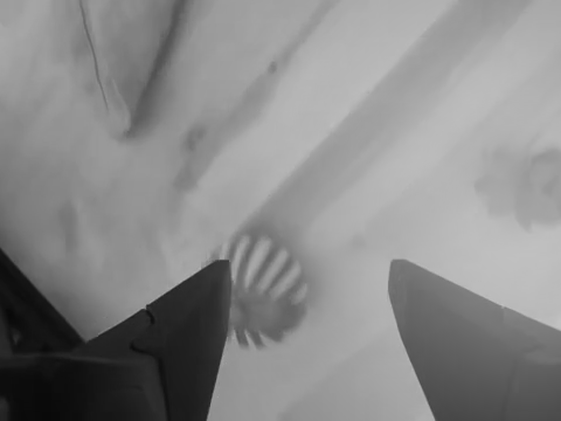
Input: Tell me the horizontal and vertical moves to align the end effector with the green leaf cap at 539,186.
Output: Right 9.4 cm / up 1.5 cm
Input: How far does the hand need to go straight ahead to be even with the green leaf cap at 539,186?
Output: 4.8 cm
